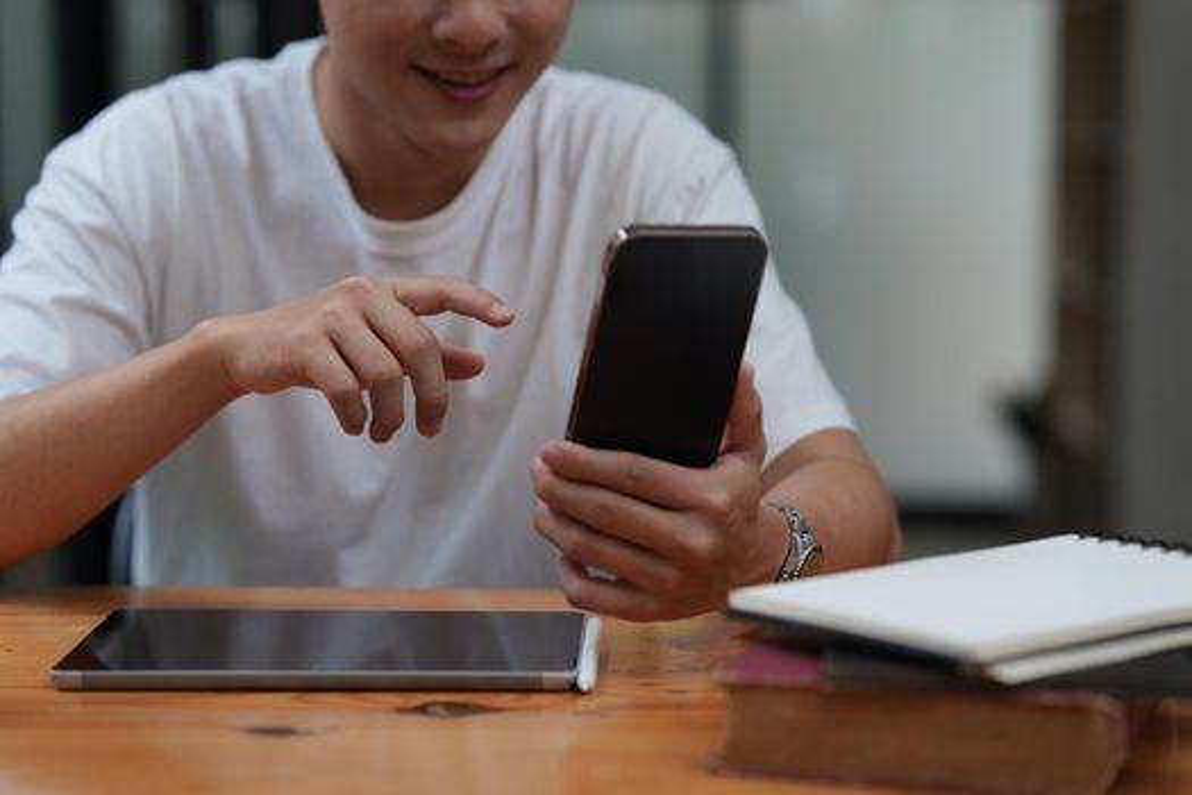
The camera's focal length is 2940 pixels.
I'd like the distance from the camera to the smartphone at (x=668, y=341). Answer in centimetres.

About 138.1 centimetres from the camera.

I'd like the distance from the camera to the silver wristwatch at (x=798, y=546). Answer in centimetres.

About 155.2 centimetres from the camera.

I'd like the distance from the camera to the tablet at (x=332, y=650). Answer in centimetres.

About 143.5 centimetres from the camera.

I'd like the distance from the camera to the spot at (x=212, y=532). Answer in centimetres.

About 195.6 centimetres from the camera.

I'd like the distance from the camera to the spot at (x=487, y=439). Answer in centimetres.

About 193.8 centimetres from the camera.

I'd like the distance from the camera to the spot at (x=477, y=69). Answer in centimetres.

About 178.3 centimetres from the camera.

